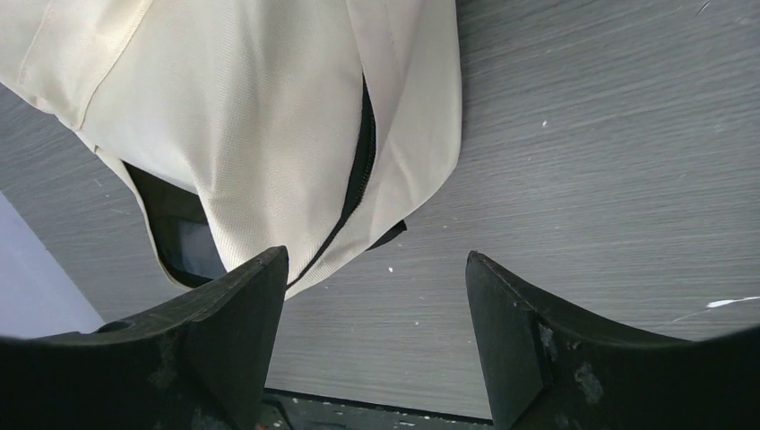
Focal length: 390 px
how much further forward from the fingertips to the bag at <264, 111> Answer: approximately 2.6 in
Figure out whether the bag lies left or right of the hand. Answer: left
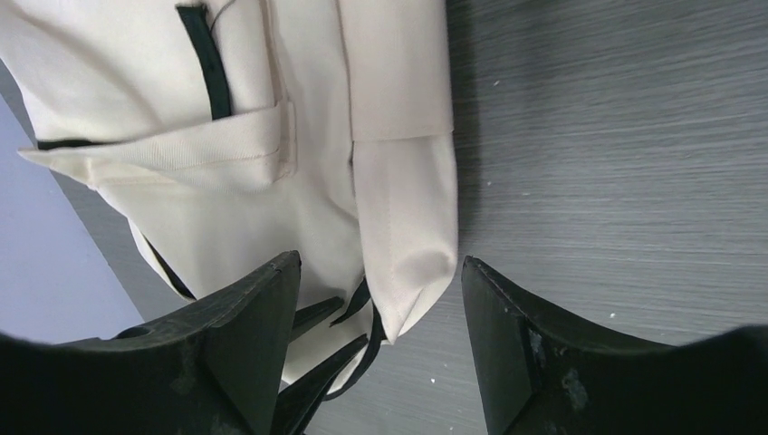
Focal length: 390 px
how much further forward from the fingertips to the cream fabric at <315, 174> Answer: approximately 2.6 in
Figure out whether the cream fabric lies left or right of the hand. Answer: left
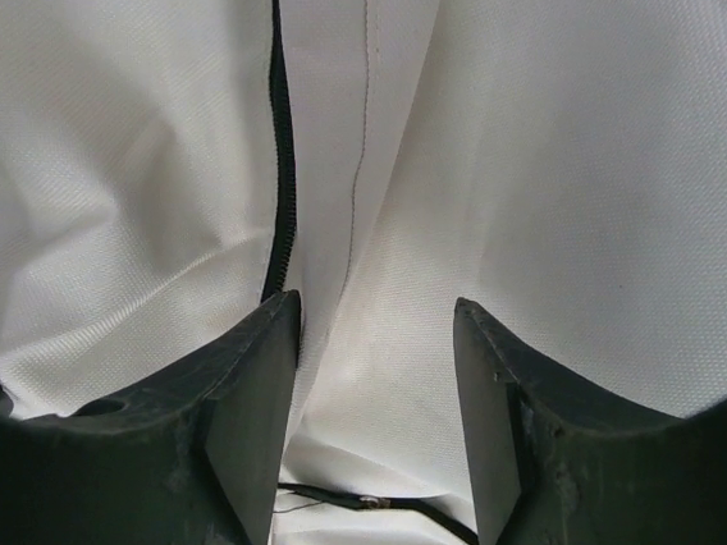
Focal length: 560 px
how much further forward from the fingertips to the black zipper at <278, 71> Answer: approximately 1.4 in
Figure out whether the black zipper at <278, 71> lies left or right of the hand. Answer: left
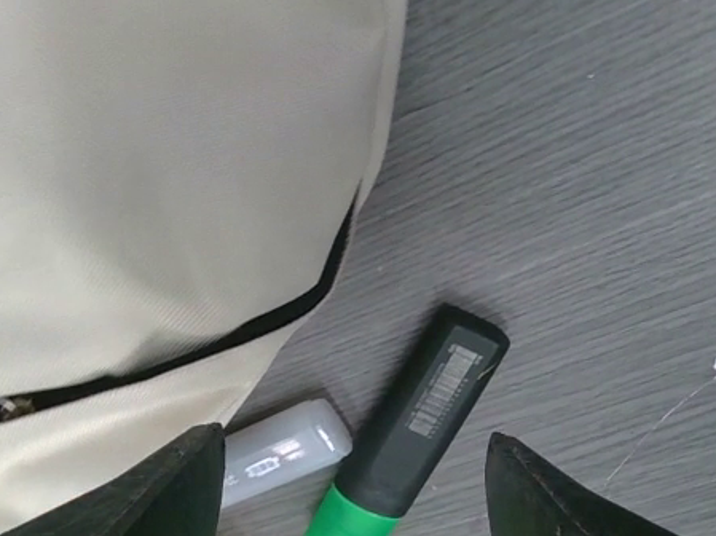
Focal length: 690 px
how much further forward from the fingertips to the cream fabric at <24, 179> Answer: approximately 1.5 in
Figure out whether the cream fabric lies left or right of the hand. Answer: left
